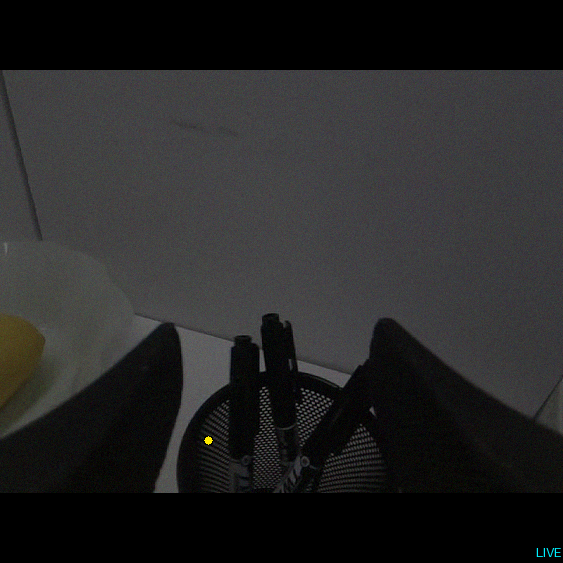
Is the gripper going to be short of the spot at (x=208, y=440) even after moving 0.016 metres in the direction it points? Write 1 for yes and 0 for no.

1

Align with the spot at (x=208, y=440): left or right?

left

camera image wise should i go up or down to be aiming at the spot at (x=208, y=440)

down

